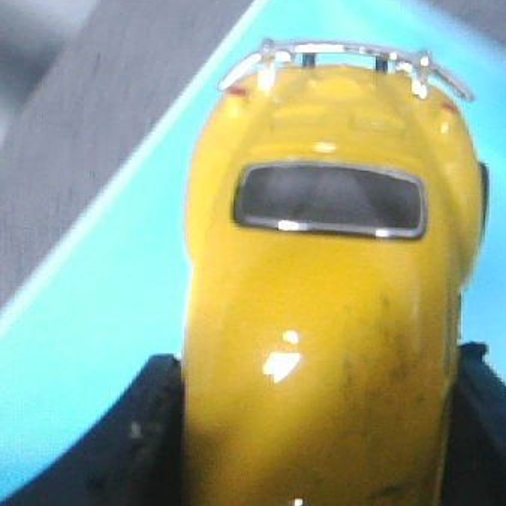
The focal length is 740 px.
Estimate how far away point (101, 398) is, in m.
0.288
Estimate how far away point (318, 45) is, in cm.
13.5
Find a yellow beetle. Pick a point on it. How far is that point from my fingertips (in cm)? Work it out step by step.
Where the fingertips would meet: pixel (309, 446), depth ~ 11.6 cm
Yellow beetle: pixel (336, 202), depth ~ 10.0 cm
Ahead = object depth - fingertip depth = 10.0 - 11.6 = -1.6 cm
Right of the fingertips ~ 0.4 cm
Down from the fingertips ~ -3.8 cm
Total distance = sqrt(ahead**2 + right**2 + down**2) = sqrt((-1.6)**2 + 0.4**2 + (-3.8)**2) = 4.1 cm
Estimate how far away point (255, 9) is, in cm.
24.2
